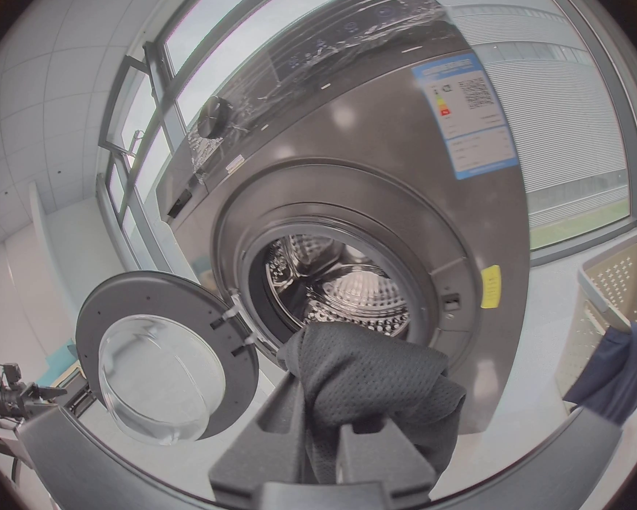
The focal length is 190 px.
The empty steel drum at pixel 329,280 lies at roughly 634 millimetres from the camera.
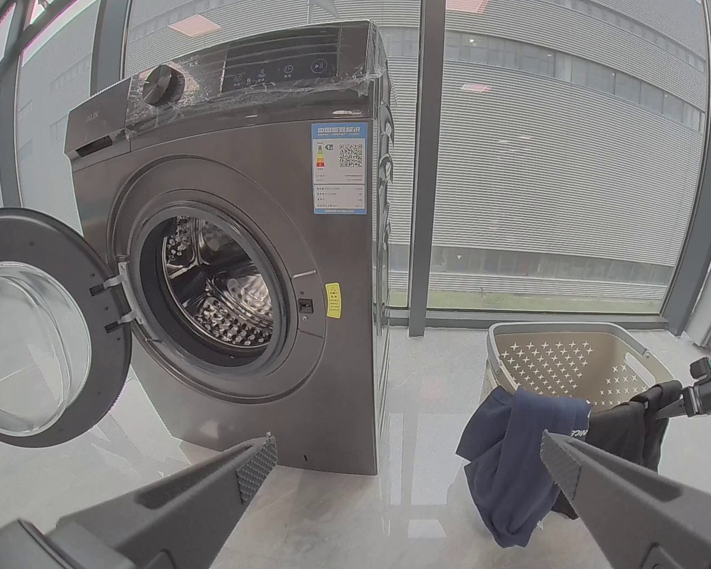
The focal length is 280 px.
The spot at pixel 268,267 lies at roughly 410 millimetres from the camera.
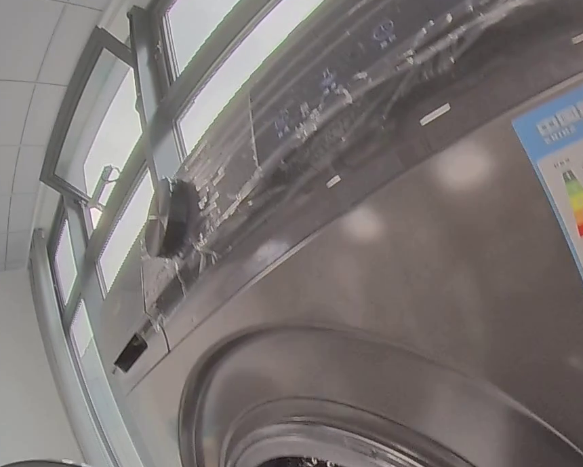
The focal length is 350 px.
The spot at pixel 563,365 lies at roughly 98 millimetres from the camera.
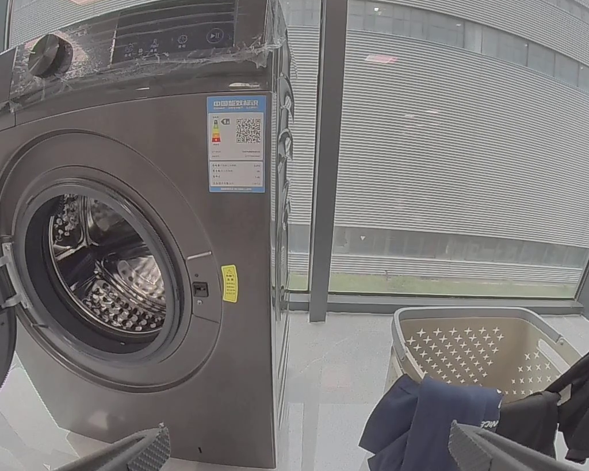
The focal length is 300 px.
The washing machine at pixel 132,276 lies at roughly 704 millimetres from the camera.
